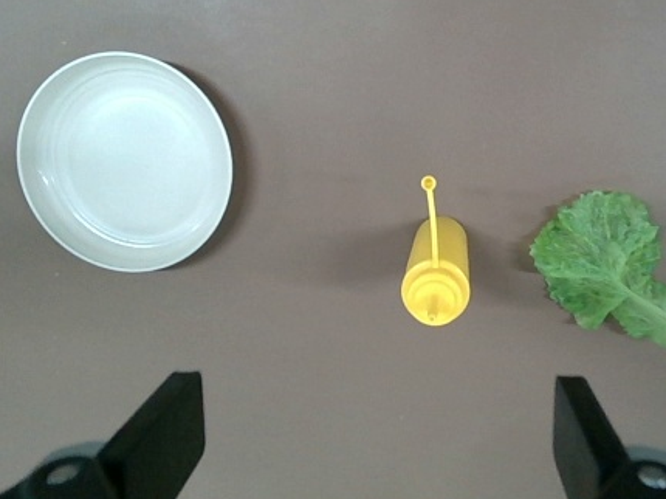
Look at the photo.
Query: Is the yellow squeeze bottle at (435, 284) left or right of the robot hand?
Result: right
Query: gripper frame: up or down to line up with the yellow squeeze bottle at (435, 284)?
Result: down
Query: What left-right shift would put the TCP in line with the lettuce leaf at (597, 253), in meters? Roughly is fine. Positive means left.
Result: -0.17
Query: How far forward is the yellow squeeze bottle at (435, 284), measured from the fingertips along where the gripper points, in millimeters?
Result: 235
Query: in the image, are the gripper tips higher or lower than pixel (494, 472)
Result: higher
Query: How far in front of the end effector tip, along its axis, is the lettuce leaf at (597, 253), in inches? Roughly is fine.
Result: 14
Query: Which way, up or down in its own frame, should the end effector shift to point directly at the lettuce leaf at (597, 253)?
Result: down
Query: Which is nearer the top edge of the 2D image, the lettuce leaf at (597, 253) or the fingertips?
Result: the lettuce leaf at (597, 253)
